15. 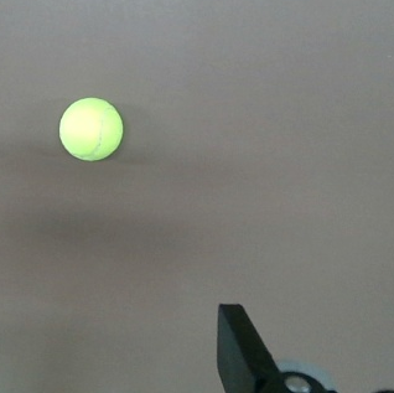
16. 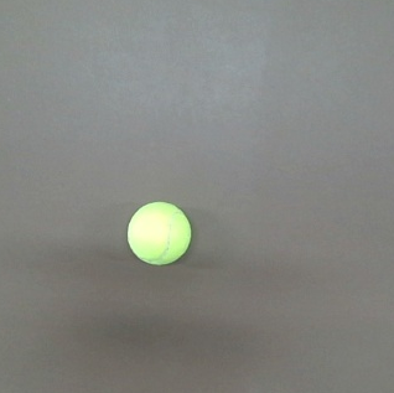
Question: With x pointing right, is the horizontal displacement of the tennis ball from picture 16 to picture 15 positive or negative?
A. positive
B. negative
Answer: B.

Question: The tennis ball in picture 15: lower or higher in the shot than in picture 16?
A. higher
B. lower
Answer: A.

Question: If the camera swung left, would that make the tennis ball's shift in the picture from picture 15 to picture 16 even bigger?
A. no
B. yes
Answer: B.

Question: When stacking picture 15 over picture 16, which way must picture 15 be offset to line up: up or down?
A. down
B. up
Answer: A.

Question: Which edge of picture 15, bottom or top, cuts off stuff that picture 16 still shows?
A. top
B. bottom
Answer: A.

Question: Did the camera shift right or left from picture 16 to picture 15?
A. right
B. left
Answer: A.

